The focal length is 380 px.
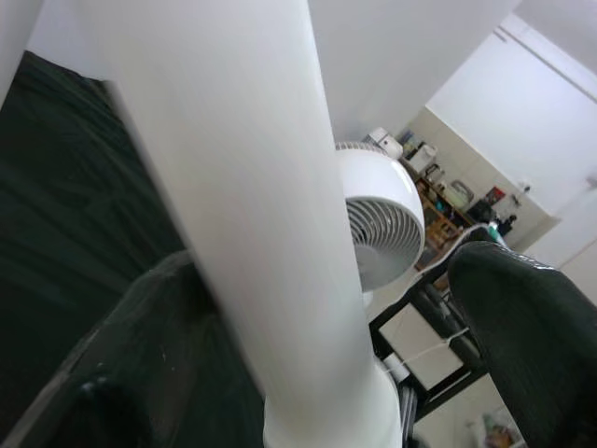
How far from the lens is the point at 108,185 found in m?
0.414

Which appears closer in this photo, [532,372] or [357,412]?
[532,372]

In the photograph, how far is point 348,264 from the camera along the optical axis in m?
0.081

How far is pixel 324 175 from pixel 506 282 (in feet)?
0.141

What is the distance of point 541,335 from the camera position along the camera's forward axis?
0.067 metres

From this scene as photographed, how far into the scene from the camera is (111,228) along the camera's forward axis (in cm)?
36.7

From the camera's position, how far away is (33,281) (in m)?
0.277

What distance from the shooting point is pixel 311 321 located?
78 mm

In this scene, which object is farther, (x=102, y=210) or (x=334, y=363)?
(x=102, y=210)

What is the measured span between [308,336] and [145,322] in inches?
1.30

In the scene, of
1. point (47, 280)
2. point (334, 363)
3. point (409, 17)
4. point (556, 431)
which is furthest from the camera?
point (409, 17)

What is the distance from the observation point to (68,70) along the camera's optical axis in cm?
54.7

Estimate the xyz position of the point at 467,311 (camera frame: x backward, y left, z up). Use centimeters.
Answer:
(-9.0, -3.9, -2.2)

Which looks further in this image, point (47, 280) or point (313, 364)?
point (47, 280)

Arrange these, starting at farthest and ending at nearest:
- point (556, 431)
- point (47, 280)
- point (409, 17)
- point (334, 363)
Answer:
point (409, 17) > point (47, 280) > point (334, 363) > point (556, 431)

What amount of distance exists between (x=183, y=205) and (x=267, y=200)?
0.62 inches

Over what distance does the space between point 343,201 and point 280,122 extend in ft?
0.075

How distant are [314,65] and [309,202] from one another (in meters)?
0.024

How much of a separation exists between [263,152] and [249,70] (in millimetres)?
13

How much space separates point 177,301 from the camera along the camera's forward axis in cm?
6.7

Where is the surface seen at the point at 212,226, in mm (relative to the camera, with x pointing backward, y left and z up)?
(-68, 17, -1)

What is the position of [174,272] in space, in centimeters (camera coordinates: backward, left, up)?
(-6.9, 2.4, -1.0)

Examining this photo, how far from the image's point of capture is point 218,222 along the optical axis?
6.7cm
